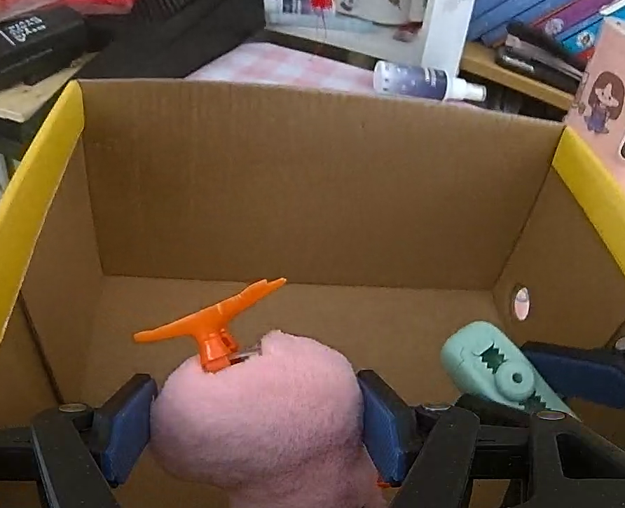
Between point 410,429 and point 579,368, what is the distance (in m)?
0.078

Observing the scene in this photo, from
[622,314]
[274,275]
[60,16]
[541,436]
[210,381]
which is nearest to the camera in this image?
[541,436]

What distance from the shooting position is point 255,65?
0.508 m

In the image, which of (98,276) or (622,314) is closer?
(622,314)

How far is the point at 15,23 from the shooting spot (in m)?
0.405

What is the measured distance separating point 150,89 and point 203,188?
0.055 meters

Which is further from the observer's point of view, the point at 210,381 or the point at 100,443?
the point at 210,381

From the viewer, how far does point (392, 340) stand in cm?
26.9

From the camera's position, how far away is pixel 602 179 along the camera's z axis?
0.207 metres

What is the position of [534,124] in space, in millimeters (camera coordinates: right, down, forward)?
(106, -61, 228)

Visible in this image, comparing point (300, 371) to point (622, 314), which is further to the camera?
point (622, 314)

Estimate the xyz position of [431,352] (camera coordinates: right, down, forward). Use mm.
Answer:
(63, 51, 266)

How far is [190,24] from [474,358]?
0.433 meters

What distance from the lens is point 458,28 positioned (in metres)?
0.481

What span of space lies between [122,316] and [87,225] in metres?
0.052

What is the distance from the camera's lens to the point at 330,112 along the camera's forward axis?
0.718 ft

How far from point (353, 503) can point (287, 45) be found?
0.579 m

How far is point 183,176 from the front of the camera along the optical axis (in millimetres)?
232

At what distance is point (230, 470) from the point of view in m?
0.118

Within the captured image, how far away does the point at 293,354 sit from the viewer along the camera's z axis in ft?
0.426

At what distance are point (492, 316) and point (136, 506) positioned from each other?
0.708 feet

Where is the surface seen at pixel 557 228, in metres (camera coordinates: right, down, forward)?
(0.122, -0.013, 0.241)

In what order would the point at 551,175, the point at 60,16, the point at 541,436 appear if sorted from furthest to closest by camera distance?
the point at 60,16, the point at 551,175, the point at 541,436
